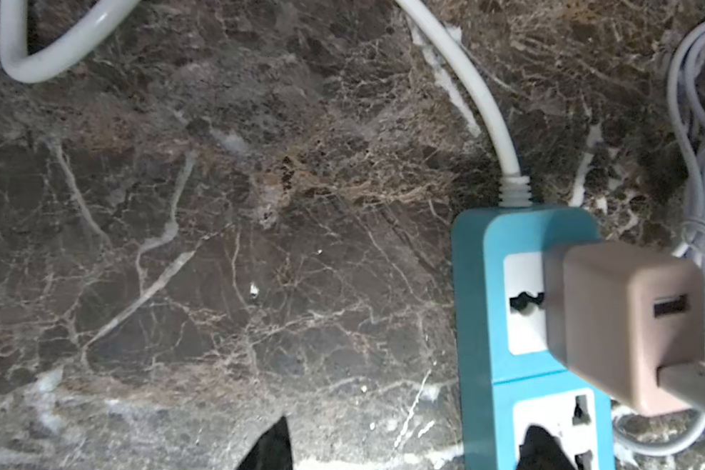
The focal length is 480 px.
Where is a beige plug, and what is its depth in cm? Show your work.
Position in the image: (624, 293)
Endpoints: (547, 331), (704, 326)
Size in pixels = sqrt((704 - 547)^2 + (331 - 326)^2) = 157 px
True size ≈ 4.8 cm
Distance = focal length * true size / size in pixels = 480 * 4.8 / 157 = 14.7 cm
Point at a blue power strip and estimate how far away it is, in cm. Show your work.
Position in the image: (510, 383)
Endpoints: (462, 415), (610, 406)
Size in pixels = sqrt((610 - 462)^2 + (415 - 406)^2) = 148 px
True size ≈ 5.6 cm
Distance = focal length * true size / size in pixels = 480 * 5.6 / 148 = 18.2 cm
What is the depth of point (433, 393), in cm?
19.6
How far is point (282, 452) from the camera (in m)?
0.088
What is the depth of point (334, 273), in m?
0.188
